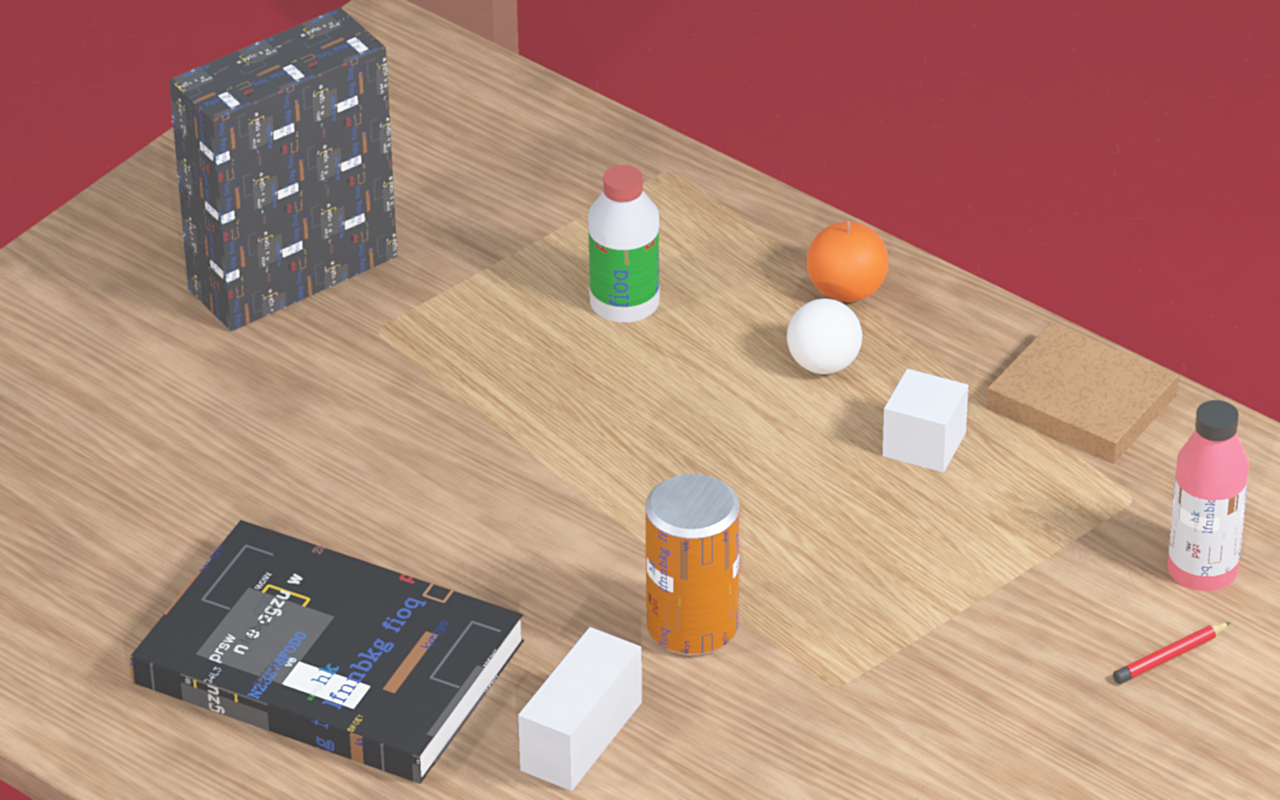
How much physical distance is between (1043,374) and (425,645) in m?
0.543

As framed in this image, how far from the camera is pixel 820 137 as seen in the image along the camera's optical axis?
5.370 metres

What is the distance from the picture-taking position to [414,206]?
3791mm

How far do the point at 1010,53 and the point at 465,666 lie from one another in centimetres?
227.1

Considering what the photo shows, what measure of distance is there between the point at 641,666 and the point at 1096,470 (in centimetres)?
39.6

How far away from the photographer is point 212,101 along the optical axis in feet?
11.672

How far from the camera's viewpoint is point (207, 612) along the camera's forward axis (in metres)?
3.403

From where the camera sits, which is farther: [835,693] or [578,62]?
[578,62]

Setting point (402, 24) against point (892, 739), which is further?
point (402, 24)

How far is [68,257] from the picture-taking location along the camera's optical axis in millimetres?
3747

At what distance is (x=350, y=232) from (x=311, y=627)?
42.2 cm

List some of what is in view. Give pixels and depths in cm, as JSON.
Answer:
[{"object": "box", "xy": [284, 167], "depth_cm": 361.3}, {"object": "ball", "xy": [824, 336], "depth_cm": 359.5}]

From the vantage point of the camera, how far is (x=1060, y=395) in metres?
3.580

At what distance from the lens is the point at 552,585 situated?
11.352 feet

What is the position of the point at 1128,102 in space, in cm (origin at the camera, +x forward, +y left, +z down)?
(541.3, -55.4, -33.7)

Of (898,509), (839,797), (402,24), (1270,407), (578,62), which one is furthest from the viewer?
(578,62)

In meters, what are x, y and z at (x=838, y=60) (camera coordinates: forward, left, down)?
(5.477, -0.228, -0.389)

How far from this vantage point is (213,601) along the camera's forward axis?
134.32 inches
